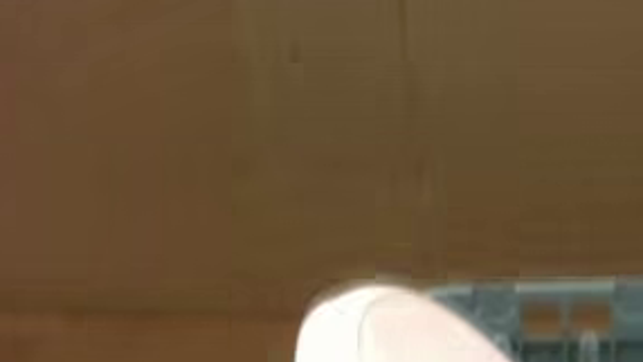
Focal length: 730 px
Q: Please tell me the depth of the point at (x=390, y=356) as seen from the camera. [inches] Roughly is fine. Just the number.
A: 13
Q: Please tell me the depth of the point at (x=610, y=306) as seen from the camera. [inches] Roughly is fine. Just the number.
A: 19
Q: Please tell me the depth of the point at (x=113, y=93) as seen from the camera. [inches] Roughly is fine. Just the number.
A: 29
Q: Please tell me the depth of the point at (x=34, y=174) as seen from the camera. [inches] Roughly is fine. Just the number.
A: 31
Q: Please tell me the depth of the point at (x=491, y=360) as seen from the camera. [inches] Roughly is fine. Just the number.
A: 15
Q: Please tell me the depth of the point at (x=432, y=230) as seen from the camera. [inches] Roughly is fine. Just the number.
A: 26
